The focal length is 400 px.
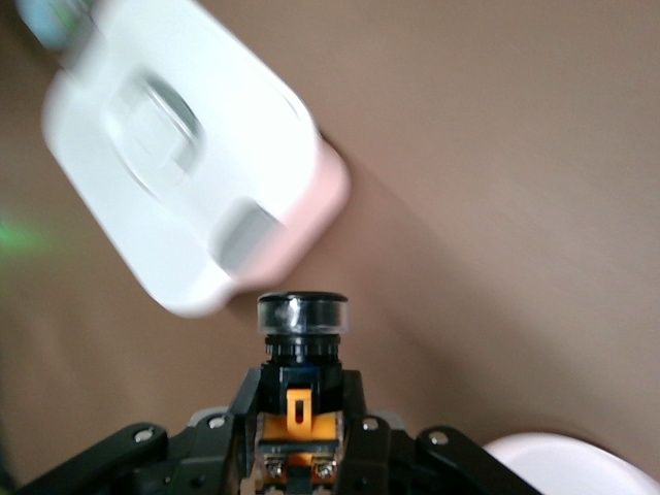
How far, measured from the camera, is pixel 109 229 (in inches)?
16.39

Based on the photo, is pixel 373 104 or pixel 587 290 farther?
pixel 373 104

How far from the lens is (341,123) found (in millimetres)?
476

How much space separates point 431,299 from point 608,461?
0.206 metres

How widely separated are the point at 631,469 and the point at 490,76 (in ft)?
1.259

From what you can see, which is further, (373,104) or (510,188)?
(373,104)

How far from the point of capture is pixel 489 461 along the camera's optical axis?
0.100 m

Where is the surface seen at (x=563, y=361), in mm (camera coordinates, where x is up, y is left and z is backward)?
(-105, -217, -371)

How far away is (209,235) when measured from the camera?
1.168ft

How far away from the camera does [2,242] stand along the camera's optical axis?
764 mm

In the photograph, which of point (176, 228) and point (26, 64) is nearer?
point (176, 228)

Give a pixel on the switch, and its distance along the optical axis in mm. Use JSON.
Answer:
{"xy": [302, 352], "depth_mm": 137}

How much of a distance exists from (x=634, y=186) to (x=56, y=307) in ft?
2.746

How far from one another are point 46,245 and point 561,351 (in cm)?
80.4

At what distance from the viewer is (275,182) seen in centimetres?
32.9

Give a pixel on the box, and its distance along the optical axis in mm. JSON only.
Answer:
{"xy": [175, 155], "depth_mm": 377}

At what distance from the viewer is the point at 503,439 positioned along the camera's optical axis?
15.09 inches

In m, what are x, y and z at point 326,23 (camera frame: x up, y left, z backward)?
(0.280, 0.008, -0.490)

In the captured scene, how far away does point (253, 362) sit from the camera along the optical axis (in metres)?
0.514
